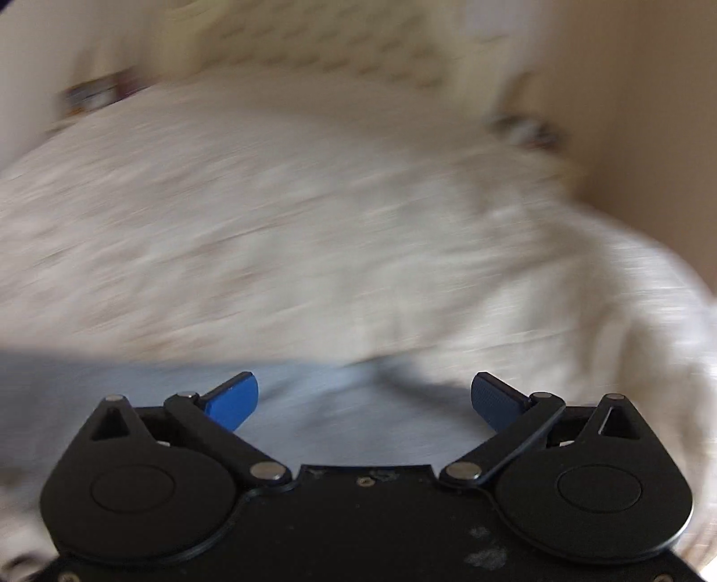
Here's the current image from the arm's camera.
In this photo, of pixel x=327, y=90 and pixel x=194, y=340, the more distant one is pixel x=327, y=90.
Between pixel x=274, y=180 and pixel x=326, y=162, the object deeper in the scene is pixel x=326, y=162.
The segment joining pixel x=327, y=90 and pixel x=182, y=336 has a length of 1258 millimeters.
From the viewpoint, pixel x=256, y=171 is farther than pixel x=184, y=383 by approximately 341 millimeters.
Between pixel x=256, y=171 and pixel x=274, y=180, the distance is 54 millimeters.
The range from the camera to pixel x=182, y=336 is 306 millimeters.
